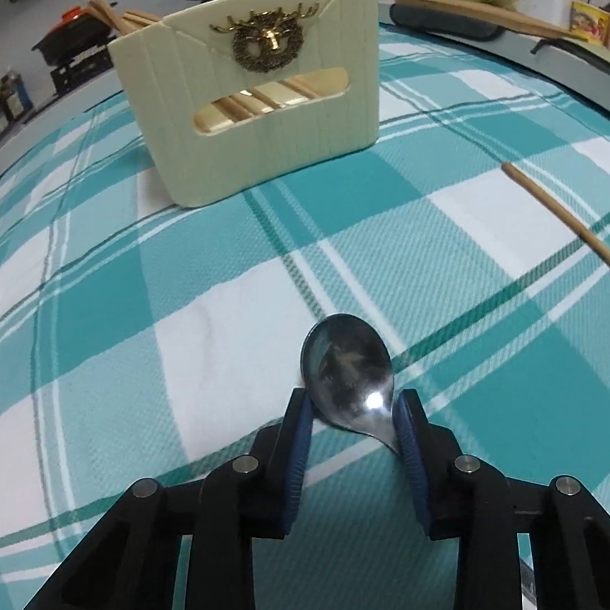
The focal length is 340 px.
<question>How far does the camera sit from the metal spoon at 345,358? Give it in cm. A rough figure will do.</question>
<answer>11 centimeters</answer>
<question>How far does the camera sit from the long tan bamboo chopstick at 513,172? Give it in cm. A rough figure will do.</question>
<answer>20 centimeters</answer>
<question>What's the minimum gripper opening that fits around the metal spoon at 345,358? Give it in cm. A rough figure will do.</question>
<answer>3 centimeters</answer>
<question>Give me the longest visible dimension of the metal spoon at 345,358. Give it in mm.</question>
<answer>41 millimeters</answer>
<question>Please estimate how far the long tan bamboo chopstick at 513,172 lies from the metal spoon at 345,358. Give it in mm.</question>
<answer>184 millimeters</answer>
